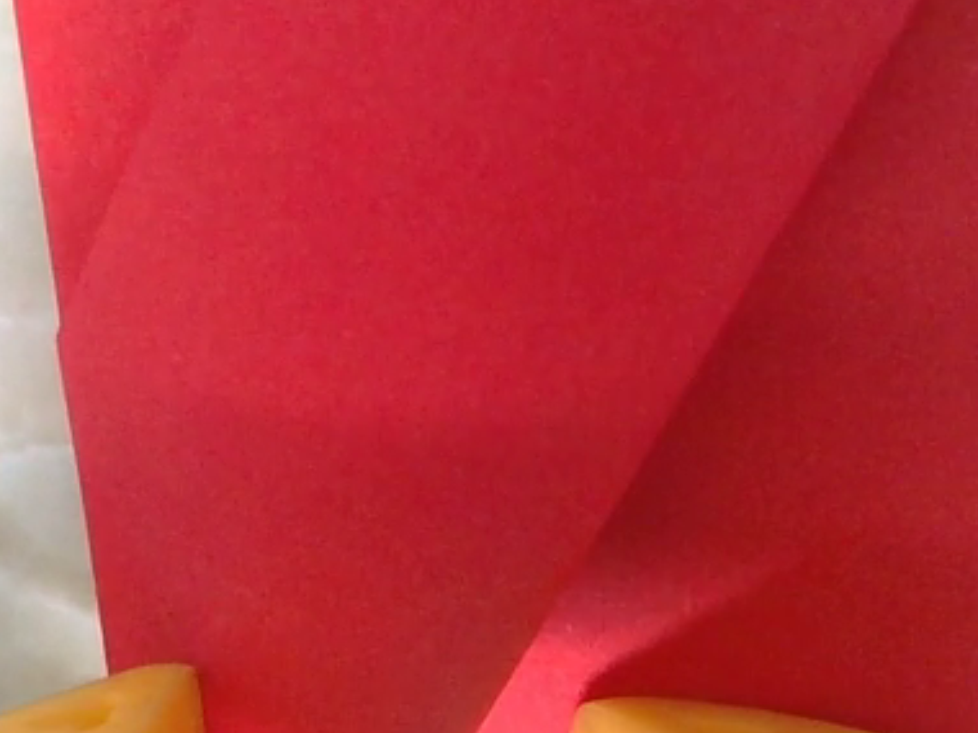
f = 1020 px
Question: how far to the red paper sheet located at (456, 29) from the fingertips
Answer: around 0.062 meters

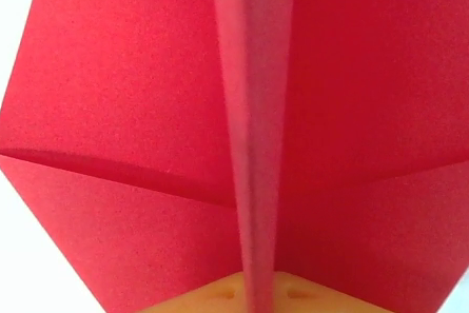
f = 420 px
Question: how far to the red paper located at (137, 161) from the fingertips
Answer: around 0.041 meters

